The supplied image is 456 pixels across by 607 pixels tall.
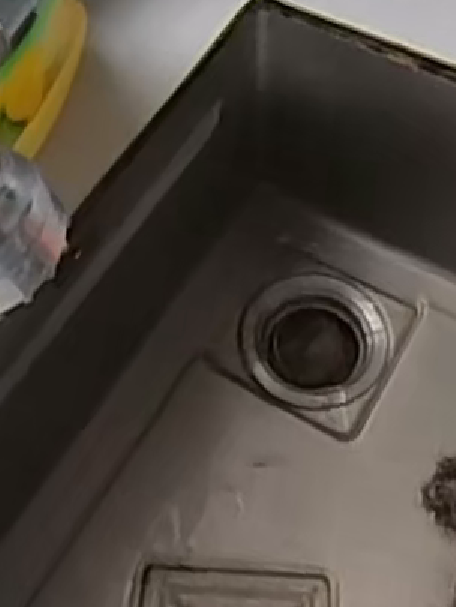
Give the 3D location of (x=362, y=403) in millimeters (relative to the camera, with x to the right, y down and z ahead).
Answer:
(93, 68, 703)

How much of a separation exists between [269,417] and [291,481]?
46mm

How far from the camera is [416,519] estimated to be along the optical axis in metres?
0.656

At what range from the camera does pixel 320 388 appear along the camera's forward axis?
72.4cm

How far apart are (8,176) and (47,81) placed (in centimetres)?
27.9

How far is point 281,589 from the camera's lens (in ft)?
2.089

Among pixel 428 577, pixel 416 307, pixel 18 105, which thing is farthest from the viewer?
pixel 416 307

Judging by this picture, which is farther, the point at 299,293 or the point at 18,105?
the point at 299,293

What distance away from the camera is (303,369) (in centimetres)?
75.1

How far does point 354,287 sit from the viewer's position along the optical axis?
747mm

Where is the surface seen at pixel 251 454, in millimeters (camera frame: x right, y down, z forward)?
(15, 98, 674)

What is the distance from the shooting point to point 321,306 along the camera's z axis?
0.753 metres

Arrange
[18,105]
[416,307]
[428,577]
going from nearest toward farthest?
1. [18,105]
2. [428,577]
3. [416,307]

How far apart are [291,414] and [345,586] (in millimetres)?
116

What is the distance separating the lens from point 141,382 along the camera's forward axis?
0.714m

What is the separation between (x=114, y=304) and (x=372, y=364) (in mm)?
264

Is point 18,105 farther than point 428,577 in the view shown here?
No

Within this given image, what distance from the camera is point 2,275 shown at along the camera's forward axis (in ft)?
0.808

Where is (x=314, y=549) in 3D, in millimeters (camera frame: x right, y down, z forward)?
(54, 152, 650)

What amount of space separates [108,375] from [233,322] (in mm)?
191

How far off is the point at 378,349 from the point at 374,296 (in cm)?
4.0

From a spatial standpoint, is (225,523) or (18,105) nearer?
(18,105)

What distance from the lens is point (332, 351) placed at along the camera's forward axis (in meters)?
0.750
